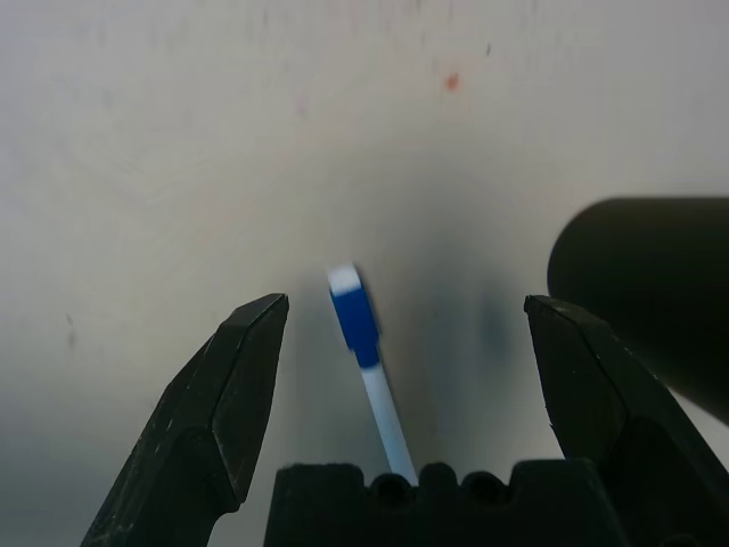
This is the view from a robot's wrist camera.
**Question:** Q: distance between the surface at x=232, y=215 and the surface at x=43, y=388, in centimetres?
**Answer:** 9.2 cm

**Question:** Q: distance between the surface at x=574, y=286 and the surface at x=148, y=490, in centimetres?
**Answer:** 15.4 cm

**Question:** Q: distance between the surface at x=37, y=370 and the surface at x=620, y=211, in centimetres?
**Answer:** 21.8 cm

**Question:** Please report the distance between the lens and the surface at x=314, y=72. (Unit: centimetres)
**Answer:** 15.1 cm

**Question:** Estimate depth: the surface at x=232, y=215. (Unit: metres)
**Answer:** 0.157 m

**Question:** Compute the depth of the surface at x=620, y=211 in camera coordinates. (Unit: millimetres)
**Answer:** 163 mm

